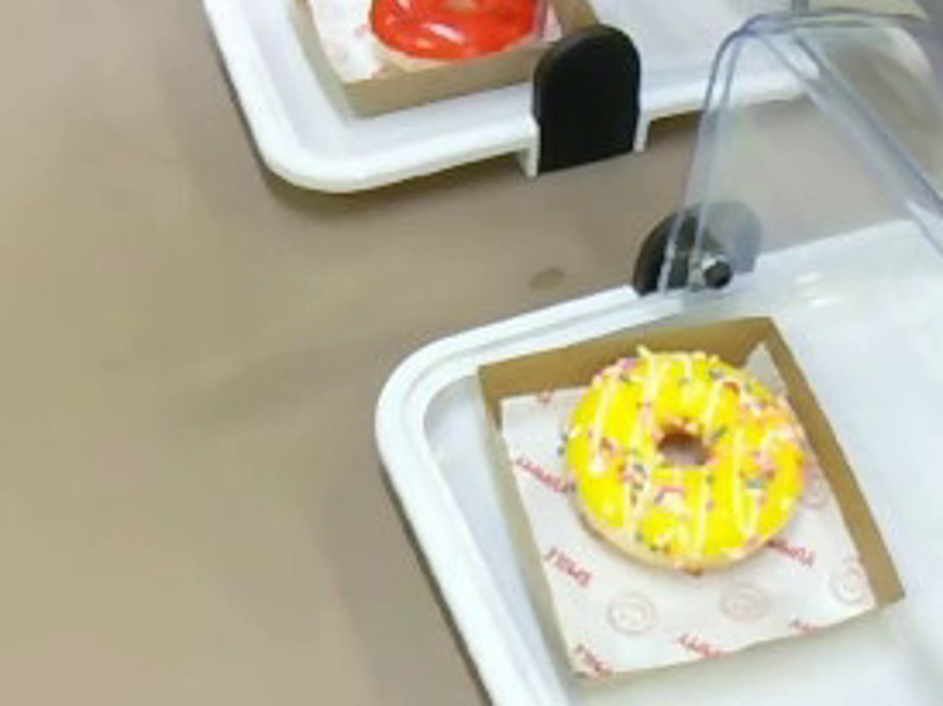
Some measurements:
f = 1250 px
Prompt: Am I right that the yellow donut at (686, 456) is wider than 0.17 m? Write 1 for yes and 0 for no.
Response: 0

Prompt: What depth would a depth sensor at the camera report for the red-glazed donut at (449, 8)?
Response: 0.610 m

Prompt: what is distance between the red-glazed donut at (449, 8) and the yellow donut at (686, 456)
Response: 0.301 m

